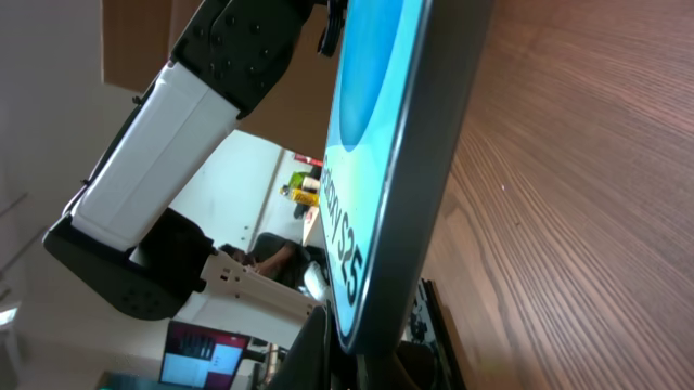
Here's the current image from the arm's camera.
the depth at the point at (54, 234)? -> 28.6 centimeters
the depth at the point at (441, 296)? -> 54.8 centimeters
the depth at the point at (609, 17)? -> 39.6 centimeters
